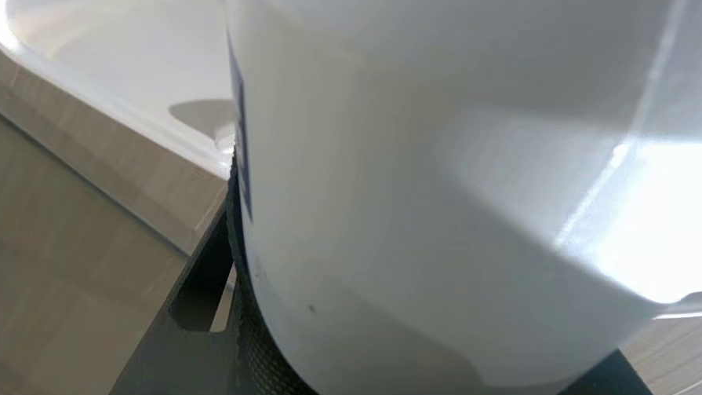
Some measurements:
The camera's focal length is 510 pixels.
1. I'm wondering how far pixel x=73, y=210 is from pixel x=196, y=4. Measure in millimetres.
586
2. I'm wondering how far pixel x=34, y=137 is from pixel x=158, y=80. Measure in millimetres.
501
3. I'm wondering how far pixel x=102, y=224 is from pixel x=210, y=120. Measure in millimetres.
539
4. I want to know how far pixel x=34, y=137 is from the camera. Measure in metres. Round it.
0.65
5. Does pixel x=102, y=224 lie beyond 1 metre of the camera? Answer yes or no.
No.
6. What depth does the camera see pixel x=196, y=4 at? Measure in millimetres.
239
